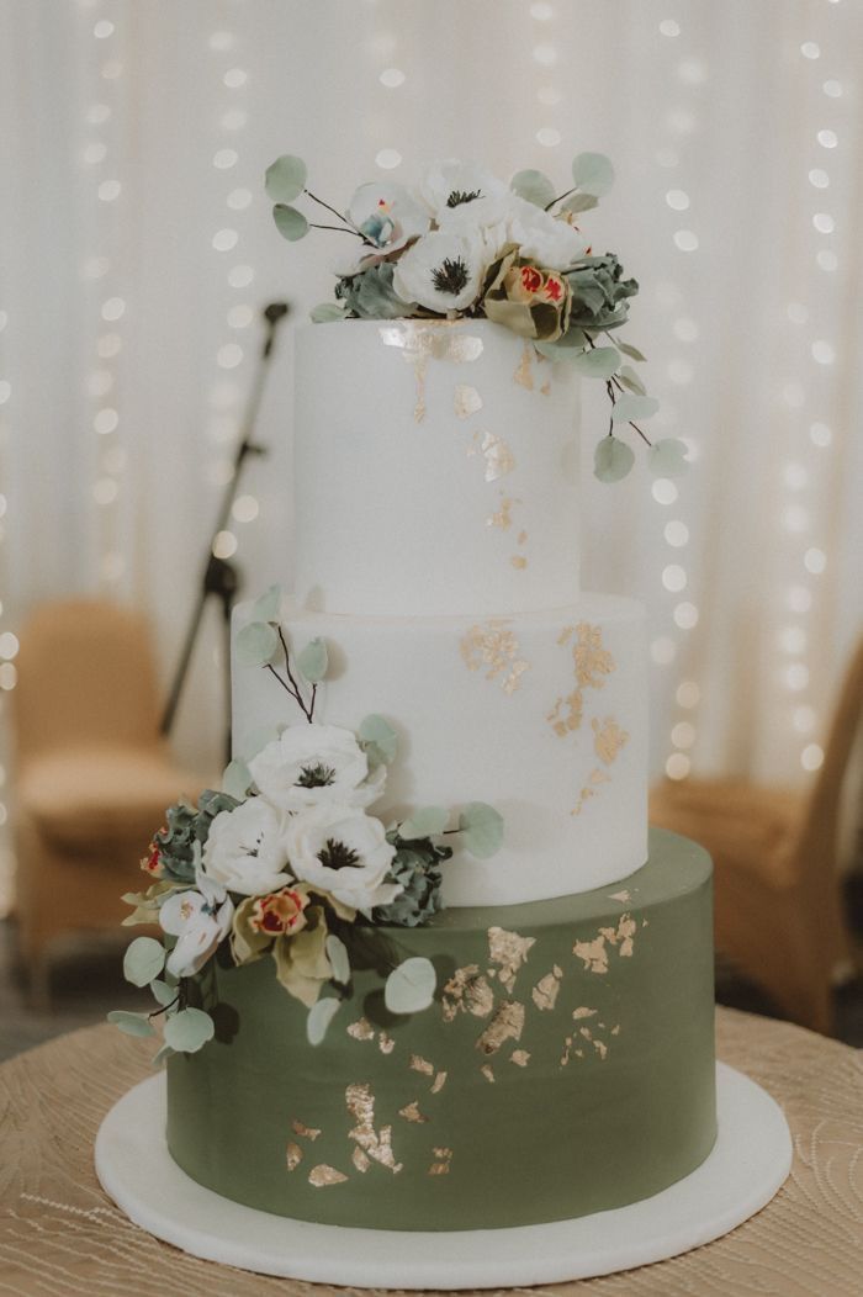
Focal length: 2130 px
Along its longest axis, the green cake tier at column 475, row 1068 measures 29.8 cm.
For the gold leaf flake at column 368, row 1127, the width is 2.3 cm.
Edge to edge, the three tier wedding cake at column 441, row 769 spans 25.3 cm.
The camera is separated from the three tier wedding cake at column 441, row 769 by 114.2 cm.
